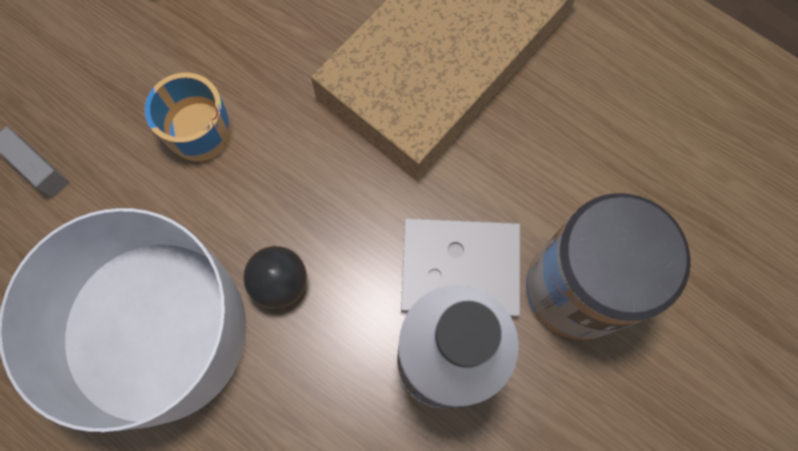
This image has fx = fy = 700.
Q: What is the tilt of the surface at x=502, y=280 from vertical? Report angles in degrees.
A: 90
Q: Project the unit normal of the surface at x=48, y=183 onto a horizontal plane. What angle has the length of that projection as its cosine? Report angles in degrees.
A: 0
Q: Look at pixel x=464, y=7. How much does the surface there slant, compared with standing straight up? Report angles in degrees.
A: 90
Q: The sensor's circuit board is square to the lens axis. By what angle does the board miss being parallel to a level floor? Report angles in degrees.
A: 15
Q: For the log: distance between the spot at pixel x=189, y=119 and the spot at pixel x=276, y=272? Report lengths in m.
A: 0.148
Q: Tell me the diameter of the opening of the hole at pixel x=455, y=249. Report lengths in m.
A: 0.012
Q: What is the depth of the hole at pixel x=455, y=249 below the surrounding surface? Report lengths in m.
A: 0.006
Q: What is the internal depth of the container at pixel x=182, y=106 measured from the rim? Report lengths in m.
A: 0.038
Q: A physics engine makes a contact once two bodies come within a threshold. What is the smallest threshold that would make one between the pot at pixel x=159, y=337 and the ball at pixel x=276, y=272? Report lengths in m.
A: 0.006
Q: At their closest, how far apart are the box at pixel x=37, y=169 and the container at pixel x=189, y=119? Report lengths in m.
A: 0.075
